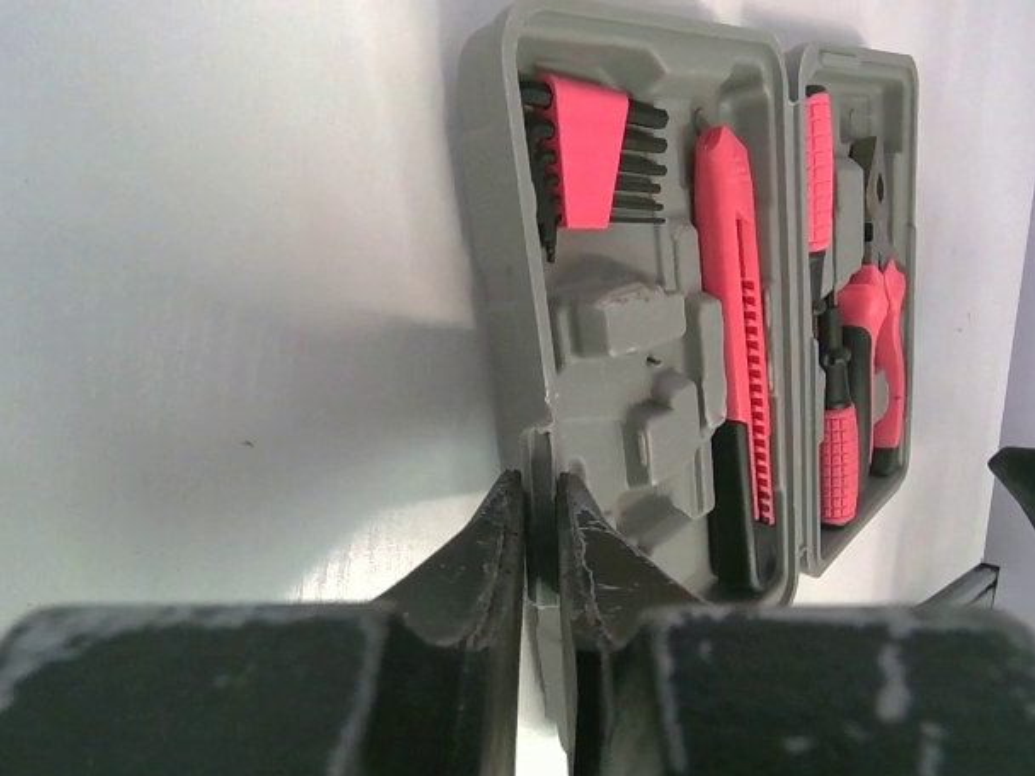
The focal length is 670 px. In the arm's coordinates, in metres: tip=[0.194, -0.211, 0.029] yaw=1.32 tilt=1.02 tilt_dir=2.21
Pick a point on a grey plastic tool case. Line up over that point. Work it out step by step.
Grey plastic tool case: at (606, 332)
Going straight down, the gripper lands at: (479, 476)
Error right in the picture ≈ 0.024 m
Error up in the picture ≈ 0.035 m
Picture right, in the arm's axes = (cos(yaw), sin(yaw)) = (cos(1.32), sin(1.32)) = (0.248, 0.969)
Picture up, in the arm's axes = (-sin(yaw), cos(yaw)) = (-0.969, 0.248)
Move = error right · picture right + error up · picture up = 0.024 · (0.248, 0.969) + 0.035 · (-0.969, 0.248) = (-0.028, 0.032) m
Goal = tip + move = (0.194, -0.211) + (-0.028, 0.032) = (0.166, -0.179) m
Distance to move = √((-0.028)² + 0.032²) = 0.043 m
Lined up to begin with (within 0.02 m)? 0.043 ≥ 0.02, so no
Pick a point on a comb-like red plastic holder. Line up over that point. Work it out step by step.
Comb-like red plastic holder: at (588, 114)
Going straight down, the gripper lands at: (479, 476)
Error right in the picture ≈ 0.025 m
Error up in the picture ≈ 0.087 m
Picture right, in the arm's axes = (cos(yaw), sin(yaw)) = (cos(1.32), sin(1.32)) = (0.248, 0.969)
Picture up, in the arm's axes = (-sin(yaw), cos(yaw)) = (-0.969, 0.248)
Move = error right · picture right + error up · picture up = 0.025 · (0.248, 0.969) + 0.087 · (-0.969, 0.248) = (-0.078, 0.046) m
Goal = tip + move = (0.194, -0.211) + (-0.078, 0.046) = (0.116, -0.165) m
Distance to move = √((-0.078)² + 0.046²) = 0.091 m
Lined up to begin with (within 0.02 m)? 0.091 ≥ 0.02, so no
